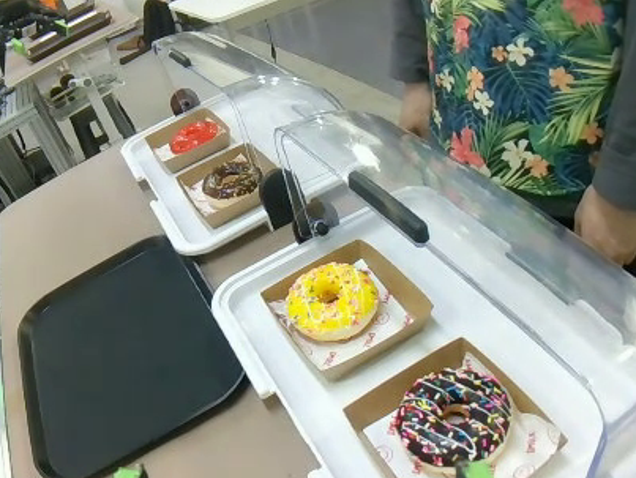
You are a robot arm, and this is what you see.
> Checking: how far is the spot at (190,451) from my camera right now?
Somewhere near 0.507 metres.
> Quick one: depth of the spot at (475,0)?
The spot at (475,0) sits about 0.595 metres away.
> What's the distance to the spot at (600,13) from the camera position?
It's about 0.493 metres away.
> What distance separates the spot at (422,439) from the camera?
Roughly 0.415 metres from the viewpoint.
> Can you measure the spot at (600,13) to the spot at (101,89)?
Estimated: 2.172 metres.
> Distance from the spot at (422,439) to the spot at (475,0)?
Just about 0.472 metres.
